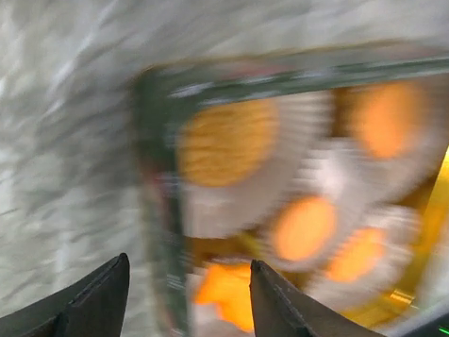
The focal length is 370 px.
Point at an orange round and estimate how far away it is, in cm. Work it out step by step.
Position in the image: (306, 225)
Opposite edges: (278, 255), (327, 201)
Apparent span = √((327 - 278)² + (255 - 201)²) = 73 px
Real span ≈ 4.1 cm
Distance = focal length × real span / apparent span = 370 × 4.1 / 73 = 20.8 cm
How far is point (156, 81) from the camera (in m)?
0.137
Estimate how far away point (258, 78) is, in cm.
12.0
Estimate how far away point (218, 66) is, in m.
0.151
